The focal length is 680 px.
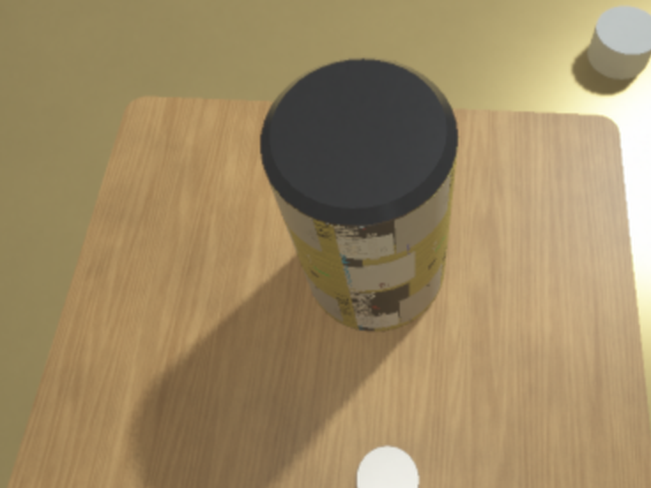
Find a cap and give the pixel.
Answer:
(623, 43)

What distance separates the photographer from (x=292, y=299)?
0.330 meters

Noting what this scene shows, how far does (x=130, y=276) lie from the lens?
1.132 ft

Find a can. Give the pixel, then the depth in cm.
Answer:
(365, 186), 21.2 cm

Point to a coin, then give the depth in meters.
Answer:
[388, 480], 0.291 meters

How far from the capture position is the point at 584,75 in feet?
1.188

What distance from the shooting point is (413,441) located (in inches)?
11.74

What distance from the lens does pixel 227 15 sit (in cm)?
40.8

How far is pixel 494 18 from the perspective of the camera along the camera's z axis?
1.262 feet
